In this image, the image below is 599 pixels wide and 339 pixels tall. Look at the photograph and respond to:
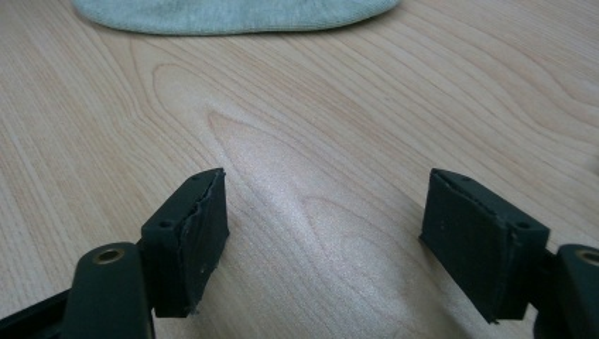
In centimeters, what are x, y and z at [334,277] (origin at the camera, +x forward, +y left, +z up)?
(9.7, -1.1, -3.4)

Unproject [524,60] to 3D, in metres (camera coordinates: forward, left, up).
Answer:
(0.146, -0.109, 0.052)

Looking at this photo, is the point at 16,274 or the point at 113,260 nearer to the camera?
the point at 113,260

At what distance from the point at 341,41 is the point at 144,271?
0.448ft

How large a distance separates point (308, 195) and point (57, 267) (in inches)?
3.41

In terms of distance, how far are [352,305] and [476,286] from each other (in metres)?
0.037

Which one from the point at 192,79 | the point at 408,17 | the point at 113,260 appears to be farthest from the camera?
the point at 408,17

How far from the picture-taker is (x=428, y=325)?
90 mm

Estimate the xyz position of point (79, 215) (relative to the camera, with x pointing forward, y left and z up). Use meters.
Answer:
(0.109, 0.079, -0.017)

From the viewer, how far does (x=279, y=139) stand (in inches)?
4.91

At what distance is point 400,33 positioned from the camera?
0.158 metres

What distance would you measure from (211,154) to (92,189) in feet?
0.149

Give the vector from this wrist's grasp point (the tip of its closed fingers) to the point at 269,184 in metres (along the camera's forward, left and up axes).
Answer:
(0.002, 0.020, 0.001)

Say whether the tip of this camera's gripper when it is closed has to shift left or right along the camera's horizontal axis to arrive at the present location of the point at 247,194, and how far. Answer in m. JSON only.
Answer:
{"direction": "left", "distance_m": 0.027}

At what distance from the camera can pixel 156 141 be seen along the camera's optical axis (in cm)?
12.5

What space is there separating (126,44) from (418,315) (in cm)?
17.7

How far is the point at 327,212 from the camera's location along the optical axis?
0.354ft

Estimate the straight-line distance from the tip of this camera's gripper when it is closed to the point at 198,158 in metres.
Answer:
0.050

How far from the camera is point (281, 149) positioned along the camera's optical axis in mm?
122

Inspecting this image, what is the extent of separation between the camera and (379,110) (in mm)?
131

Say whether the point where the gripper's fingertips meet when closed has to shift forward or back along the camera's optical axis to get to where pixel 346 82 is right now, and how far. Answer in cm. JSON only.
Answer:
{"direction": "forward", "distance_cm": 2.8}

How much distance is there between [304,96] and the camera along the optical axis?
13.6 centimetres

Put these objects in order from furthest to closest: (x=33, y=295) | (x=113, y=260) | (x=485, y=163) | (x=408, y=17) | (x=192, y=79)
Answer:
(x=408, y=17) → (x=192, y=79) → (x=485, y=163) → (x=33, y=295) → (x=113, y=260)

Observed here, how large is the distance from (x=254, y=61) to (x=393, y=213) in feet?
0.316

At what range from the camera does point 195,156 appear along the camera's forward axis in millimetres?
121

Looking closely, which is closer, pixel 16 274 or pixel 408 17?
pixel 16 274

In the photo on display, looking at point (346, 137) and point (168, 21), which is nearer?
point (346, 137)
